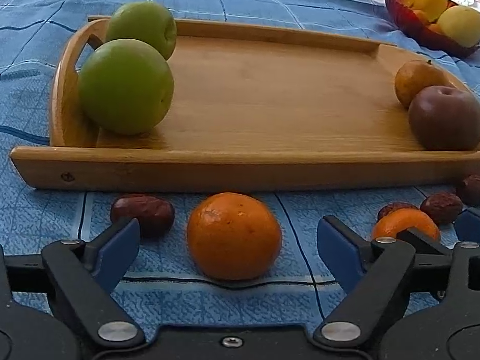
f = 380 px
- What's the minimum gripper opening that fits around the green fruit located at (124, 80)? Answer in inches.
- ~2.3 in.
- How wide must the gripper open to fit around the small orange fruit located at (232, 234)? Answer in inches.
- ~1.6 in.
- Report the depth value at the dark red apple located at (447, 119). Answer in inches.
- ~9.9 in.
